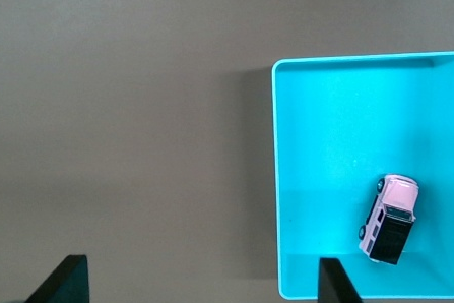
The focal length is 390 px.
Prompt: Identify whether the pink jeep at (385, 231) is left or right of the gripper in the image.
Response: right

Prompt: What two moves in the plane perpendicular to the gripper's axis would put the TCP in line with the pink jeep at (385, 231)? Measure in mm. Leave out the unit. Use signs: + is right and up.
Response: (226, -133)

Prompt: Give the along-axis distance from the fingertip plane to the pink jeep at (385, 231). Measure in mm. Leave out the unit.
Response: 365

